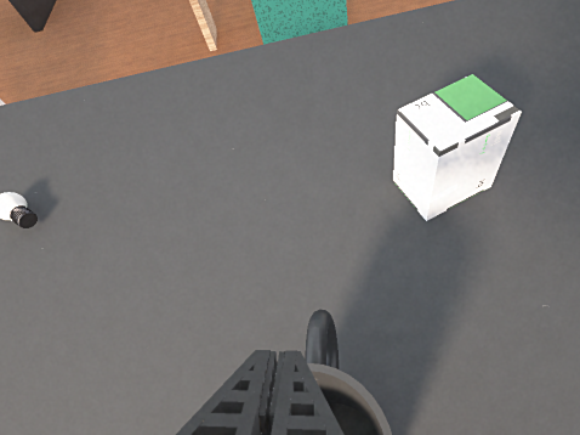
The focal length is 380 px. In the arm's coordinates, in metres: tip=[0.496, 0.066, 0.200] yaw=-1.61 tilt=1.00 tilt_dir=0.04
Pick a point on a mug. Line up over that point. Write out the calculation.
Mug: pixel (342, 411)
Going straight down, the gripper lands at: (334, 415)
Error right in the picture ≈ 0.005 m
Error up in the picture ≈ 0.002 m
Picture right, in the arm's axes = (cos(yaw), sin(yaw)) = (cos(-1.61), sin(-1.61)) = (-0.039, -0.999)
Picture up, in the arm's axes = (-sin(yaw), cos(yaw)) = (0.999, -0.039)
Move = error right * picture right + error up * picture up = 0.005 * (-0.039, -0.999) + 0.002 * (0.999, -0.039) = (0.002, -0.005) m
Target = tip + move = (0.496, 0.066) + (0.002, -0.005) = (0.498, 0.061) m
Length of the move = sqrt(0.002^2 + (-0.005)^2) = 0.005 m
Lined up already (within 0.02 m)? 0.005 < 0.02, so yes
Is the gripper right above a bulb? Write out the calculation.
Bulb: pixel (13, 209)
Going straight down, the gripper lands at: (334, 415)
Error right in the picture ≈ -0.299 m
Error up in the picture ≈ 0.164 m
Picture right, in the arm's axes = (cos(yaw), sin(yaw)) = (cos(-1.61), sin(-1.61)) = (-0.039, -0.999)
Picture up, in the arm's axes = (-sin(yaw), cos(yaw)) = (0.999, -0.039)
Move = error right * picture right + error up * picture up = -0.299 * (-0.039, -0.999) + 0.164 * (0.999, -0.039) = (0.175, 0.292) m
Target = tip + move = (0.496, 0.066) + (0.175, 0.292) = (0.671, 0.358) m
Length of the move = sqrt(0.175^2 + 0.292^2) = 0.340 m
Lined up (within 0.02 m)? 0.340 >= 0.02, so no
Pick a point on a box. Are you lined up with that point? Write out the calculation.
Box: pixel (451, 145)
Going straight down, the gripper lands at: (334, 415)
Error right in the picture ≈ 0.082 m
Error up in the picture ≈ 0.145 m
Picture right, in the arm's axes = (cos(yaw), sin(yaw)) = (cos(-1.61), sin(-1.61)) = (-0.039, -0.999)
Picture up, in the arm's axes = (-sin(yaw), cos(yaw)) = (0.999, -0.039)
Move = error right * picture right + error up * picture up = 0.082 * (-0.039, -0.999) + 0.145 * (0.999, -0.039) = (0.142, -0.088) m
Target = tip + move = (0.496, 0.066) + (0.142, -0.088) = (0.638, -0.022) m
Length of the move = sqrt(0.142^2 + (-0.088)^2) = 0.167 m
Lined up (within 0.02 m)? 0.167 >= 0.02, so no
